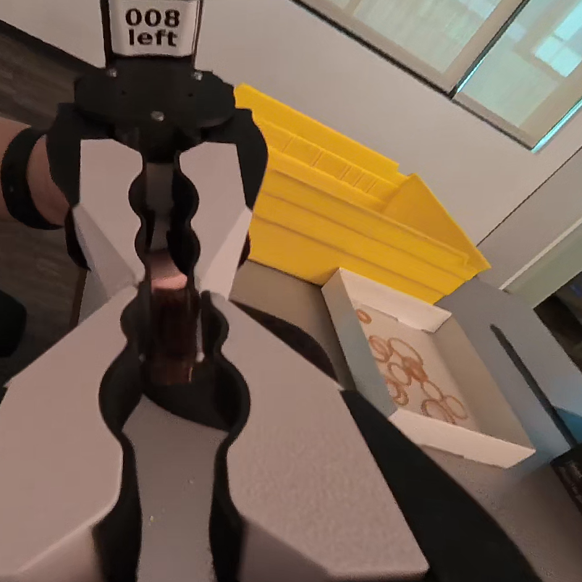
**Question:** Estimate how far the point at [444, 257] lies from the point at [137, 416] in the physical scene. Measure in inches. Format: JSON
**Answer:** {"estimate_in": 15.1}

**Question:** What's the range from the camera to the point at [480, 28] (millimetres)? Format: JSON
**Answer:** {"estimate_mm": 3063}

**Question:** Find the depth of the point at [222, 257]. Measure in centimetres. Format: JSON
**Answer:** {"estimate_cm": 17.1}

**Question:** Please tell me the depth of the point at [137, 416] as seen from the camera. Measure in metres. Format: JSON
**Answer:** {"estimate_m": 0.299}

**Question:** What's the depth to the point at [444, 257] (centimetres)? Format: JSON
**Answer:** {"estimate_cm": 57.1}

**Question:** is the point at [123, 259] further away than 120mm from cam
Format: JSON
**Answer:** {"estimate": true}

